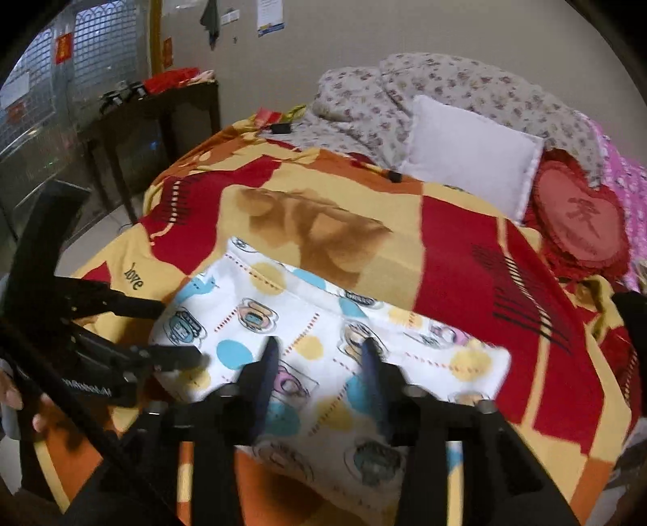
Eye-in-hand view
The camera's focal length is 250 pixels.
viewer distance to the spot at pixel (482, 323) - 6.4 in
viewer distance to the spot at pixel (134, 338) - 8.1 in
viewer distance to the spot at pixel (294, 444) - 4.9 in
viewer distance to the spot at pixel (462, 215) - 12.1 in
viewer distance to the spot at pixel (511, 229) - 10.8 in
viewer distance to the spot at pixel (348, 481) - 4.3 in
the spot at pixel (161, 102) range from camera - 39.3 in
